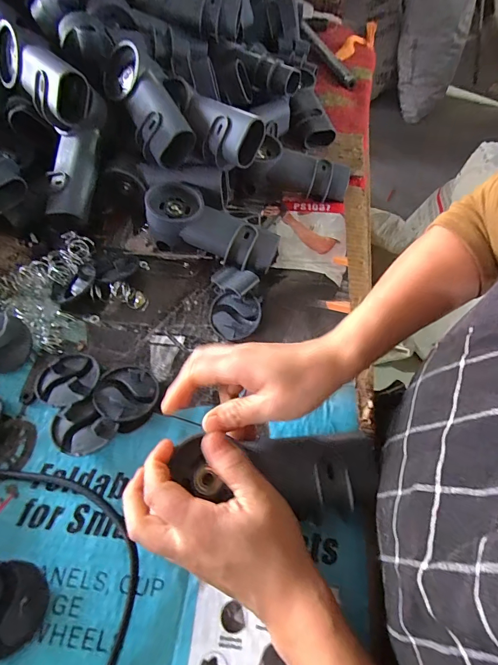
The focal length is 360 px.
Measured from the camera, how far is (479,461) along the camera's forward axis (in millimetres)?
169

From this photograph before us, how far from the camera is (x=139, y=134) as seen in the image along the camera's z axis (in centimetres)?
42.3

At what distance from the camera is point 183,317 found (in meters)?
0.401

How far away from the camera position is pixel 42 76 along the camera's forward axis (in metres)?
0.390

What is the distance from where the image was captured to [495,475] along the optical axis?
0.160 m

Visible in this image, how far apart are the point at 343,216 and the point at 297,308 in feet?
0.573

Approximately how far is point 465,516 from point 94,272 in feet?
1.292

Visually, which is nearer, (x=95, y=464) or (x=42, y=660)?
(x=42, y=660)

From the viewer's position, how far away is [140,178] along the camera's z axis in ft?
1.474

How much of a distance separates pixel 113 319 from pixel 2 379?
118mm

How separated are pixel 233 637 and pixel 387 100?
109.18 inches

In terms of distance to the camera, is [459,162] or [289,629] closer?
[289,629]

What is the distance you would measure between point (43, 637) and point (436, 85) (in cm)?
294.6

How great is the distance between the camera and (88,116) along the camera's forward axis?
1.358 feet

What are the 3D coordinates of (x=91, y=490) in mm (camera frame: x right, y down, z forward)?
(-129, 130, 293)

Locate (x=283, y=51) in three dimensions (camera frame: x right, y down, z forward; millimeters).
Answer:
(66, -539, 684)

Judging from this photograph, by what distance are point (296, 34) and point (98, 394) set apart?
0.736 metres

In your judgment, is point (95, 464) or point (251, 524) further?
point (95, 464)

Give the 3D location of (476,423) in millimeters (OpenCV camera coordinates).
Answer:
(112, 45, 176)

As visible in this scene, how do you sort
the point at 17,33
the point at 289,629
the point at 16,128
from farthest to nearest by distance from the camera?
the point at 16,128, the point at 17,33, the point at 289,629

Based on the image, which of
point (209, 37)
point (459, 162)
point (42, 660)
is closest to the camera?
point (42, 660)

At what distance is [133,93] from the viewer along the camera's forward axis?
431 mm

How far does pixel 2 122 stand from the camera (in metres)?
0.454
